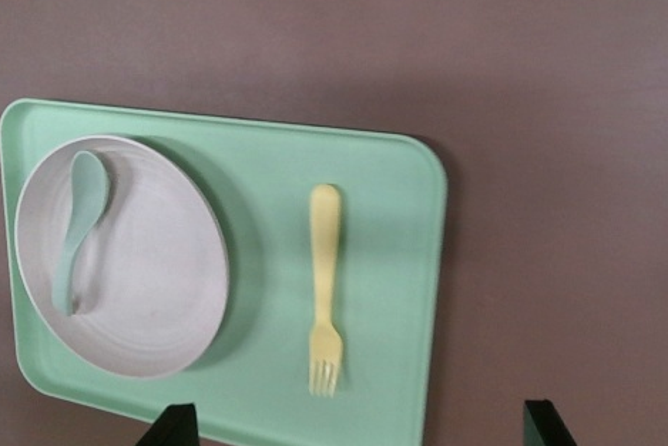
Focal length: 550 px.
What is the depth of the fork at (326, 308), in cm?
42.5
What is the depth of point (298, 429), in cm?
43.5
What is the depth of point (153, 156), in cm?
41.5
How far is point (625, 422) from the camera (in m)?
0.364
